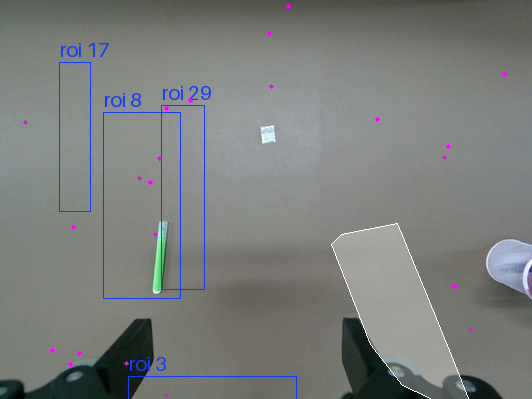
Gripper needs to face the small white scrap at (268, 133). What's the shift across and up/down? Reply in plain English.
Just 0.9 cm to the right and 14.9 cm up.

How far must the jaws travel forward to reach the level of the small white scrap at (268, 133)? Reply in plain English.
Around 41.9 cm to go.

